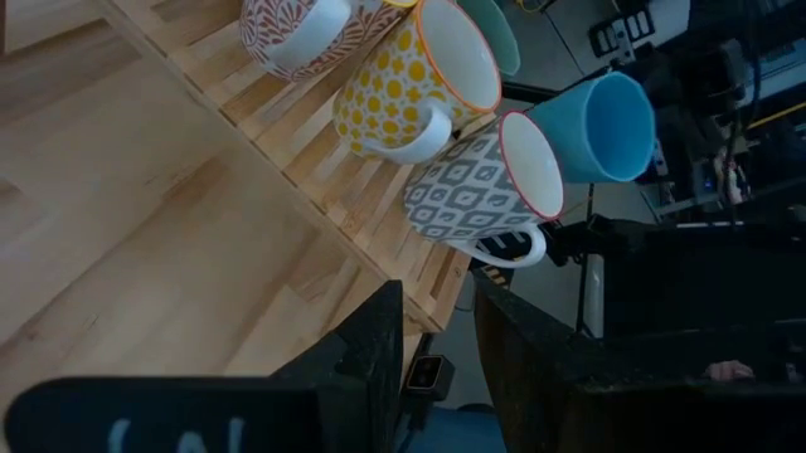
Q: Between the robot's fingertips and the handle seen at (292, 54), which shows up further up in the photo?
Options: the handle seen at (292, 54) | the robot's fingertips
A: the handle seen at (292, 54)
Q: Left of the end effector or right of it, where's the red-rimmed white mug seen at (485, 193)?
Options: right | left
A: right
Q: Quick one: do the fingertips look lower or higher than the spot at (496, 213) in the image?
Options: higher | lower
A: lower
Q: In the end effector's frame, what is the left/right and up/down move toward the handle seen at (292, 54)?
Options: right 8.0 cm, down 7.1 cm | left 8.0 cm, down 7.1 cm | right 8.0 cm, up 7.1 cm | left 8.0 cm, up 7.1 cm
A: left 8.0 cm, up 7.1 cm
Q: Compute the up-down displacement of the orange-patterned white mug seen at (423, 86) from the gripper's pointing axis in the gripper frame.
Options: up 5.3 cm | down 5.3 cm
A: up 5.3 cm
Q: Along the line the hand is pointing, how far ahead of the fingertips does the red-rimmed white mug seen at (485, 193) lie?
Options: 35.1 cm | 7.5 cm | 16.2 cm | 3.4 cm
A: 16.2 cm
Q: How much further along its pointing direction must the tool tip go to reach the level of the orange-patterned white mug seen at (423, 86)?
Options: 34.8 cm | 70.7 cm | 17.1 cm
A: 17.1 cm
